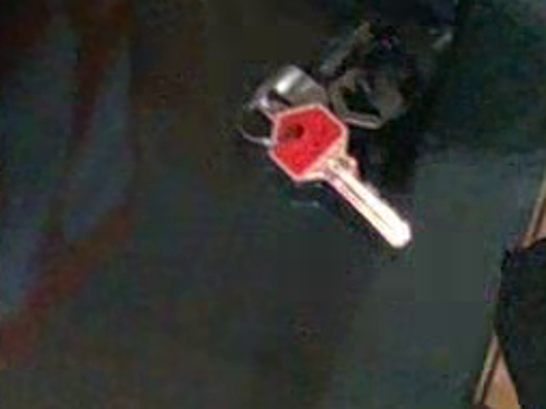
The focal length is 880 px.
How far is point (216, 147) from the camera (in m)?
0.278
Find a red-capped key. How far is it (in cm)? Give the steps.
Position in the image: (308, 143)
Opposite edges: (275, 113), (411, 232)
Size in pixels = √((411 - 275)² + (232 - 113)²) = 181 px
Actual size ≈ 5.4 cm
Distance from the camera = focal length · actual size / size in pixels = 880 · 5.4 / 181 = 26.3 cm
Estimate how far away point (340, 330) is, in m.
0.255
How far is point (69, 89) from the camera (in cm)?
29.1
